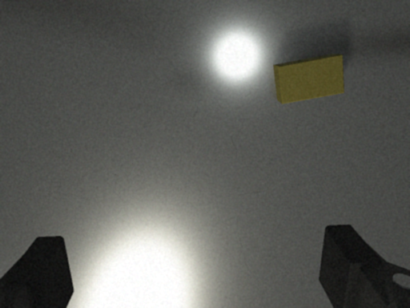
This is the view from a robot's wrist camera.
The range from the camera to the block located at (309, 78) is 34 cm.
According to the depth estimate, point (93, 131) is 39 cm from the camera.
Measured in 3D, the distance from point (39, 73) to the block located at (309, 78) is 30 cm.
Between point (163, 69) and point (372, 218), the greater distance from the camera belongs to point (372, 218).
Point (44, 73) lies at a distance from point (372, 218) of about 45 cm.
